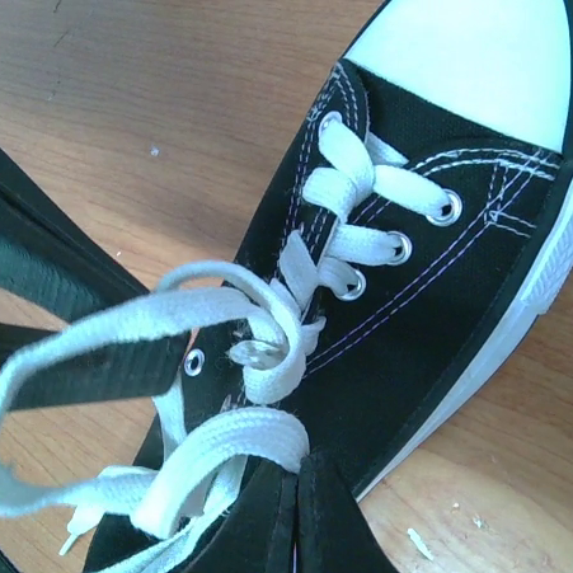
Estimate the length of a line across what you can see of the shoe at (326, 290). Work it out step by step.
True span ~ 8.4 cm
Edges: (255, 215), (446, 417)
Apparent span = sqrt((446 - 255)**2 + (417 - 215)**2) = 278 px
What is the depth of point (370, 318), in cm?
14.0
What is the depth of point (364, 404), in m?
0.139
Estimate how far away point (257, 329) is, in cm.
11.8
